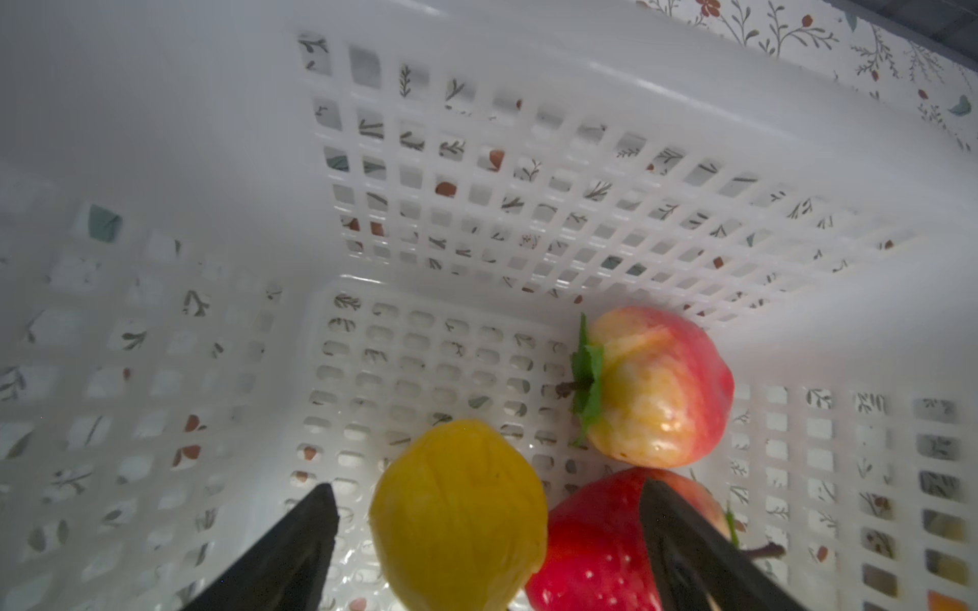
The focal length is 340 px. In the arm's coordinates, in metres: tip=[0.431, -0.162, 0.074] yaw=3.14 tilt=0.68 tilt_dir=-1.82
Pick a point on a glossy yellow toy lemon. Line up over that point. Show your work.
Glossy yellow toy lemon: pixel (460, 513)
Where the gripper would land: (484, 500)
Gap right in the image ~ -0.007 m
Gap up in the image ~ -0.002 m
Image right, in the arm's axes = (cos(yaw), sin(yaw)) = (cos(3.14), sin(3.14)) = (-1.000, 0.002)
Image up, in the arm's axes = (-sin(yaw), cos(yaw)) = (-0.002, -1.000)
Move = gap right * image right + gap up * image up = -0.007 * (-1.000, 0.002) + (-0.002) * (-0.002, -1.000) = (0.007, 0.002) m
Target = tip + move = (0.431, -0.162) + (0.007, 0.002) = (0.438, -0.160) m
Length of the move = sqrt(0.007**2 + 0.002**2) = 0.007 m
Lined up before moving (within 0.02 m)? 0.007 < 0.02, so yes
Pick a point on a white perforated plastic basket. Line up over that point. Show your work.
White perforated plastic basket: pixel (528, 158)
Where the gripper would land: (484, 500)
Gap right in the image ~ 0.007 m
Gap up in the image ~ 0.086 m
Image right, in the arm's axes = (cos(yaw), sin(yaw)) = (cos(3.14), sin(3.14)) = (-1.000, 0.002)
Image up, in the arm's axes = (-sin(yaw), cos(yaw)) = (-0.002, -1.000)
Move = gap right * image right + gap up * image up = 0.007 * (-1.000, 0.002) + 0.086 * (-0.002, -1.000) = (-0.007, -0.086) m
Target = tip + move = (0.431, -0.162) + (-0.007, -0.086) = (0.424, -0.248) m
Length of the move = sqrt((-0.007)**2 + (-0.086)**2) = 0.086 m
Lined up before moving (within 0.02 m)? 0.086 >= 0.02, so no
